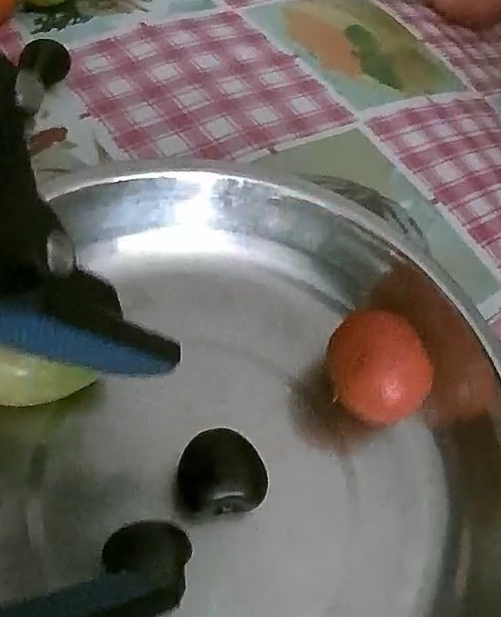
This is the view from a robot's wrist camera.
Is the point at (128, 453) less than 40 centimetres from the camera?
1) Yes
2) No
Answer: 1
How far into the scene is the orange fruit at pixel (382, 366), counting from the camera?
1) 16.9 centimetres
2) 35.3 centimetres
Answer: 1
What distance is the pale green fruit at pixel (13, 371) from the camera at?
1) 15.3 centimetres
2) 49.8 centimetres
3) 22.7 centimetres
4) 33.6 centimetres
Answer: 1
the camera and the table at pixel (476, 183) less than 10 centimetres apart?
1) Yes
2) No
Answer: 2
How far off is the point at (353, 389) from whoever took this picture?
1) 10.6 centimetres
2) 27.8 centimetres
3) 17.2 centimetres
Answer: 3
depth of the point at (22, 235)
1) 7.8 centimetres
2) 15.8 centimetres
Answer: 1
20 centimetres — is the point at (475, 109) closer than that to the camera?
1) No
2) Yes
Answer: 1
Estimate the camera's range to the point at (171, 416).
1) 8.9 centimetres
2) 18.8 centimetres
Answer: 2
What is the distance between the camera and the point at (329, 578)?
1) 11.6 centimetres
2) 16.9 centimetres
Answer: 2
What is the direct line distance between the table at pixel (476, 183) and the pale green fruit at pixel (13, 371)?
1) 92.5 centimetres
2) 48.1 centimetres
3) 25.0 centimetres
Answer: 3
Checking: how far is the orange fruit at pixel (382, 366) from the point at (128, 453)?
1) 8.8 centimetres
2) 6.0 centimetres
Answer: 1
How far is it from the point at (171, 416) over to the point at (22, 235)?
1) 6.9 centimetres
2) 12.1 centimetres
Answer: 2
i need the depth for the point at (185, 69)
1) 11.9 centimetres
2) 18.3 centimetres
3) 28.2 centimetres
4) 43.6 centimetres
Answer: 3
